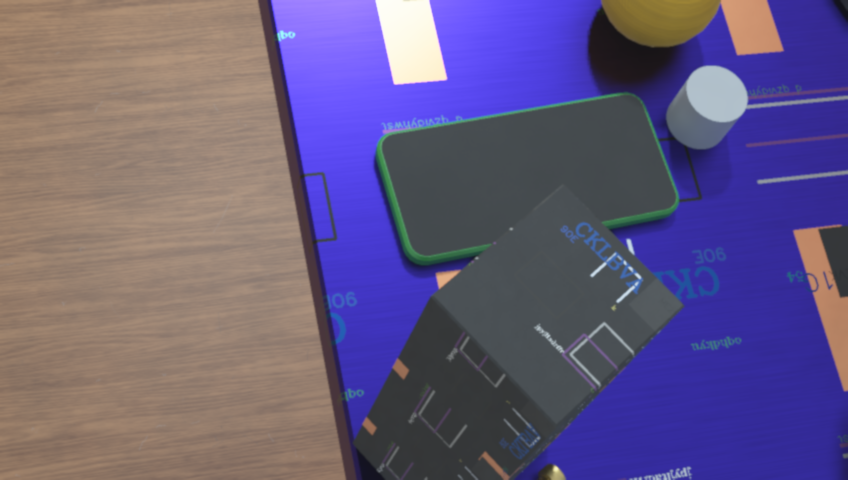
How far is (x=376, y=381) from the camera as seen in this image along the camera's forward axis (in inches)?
27.10

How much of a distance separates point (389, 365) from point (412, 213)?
0.077m

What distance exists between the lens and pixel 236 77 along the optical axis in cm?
163.0

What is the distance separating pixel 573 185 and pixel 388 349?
0.426 feet

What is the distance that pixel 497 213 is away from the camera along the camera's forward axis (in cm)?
72.7

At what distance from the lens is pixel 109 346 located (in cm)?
148.0

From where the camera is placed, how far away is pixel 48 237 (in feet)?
4.966

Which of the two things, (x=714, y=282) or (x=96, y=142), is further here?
(x=96, y=142)

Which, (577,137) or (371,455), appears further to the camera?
(577,137)

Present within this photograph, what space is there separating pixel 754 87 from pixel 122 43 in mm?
978

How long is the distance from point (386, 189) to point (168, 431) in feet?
2.614

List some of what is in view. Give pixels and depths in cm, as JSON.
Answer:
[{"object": "box", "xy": [514, 349], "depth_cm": 50.5}]

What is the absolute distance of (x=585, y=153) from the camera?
75.0cm

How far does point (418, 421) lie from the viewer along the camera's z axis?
0.592 m

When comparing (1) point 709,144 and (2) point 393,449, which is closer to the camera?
(2) point 393,449

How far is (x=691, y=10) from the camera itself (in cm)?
75.1

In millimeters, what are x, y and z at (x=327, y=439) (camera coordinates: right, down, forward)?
(-97, 201, 1484)

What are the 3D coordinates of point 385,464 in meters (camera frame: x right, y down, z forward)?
(-0.017, 0.100, 0.656)
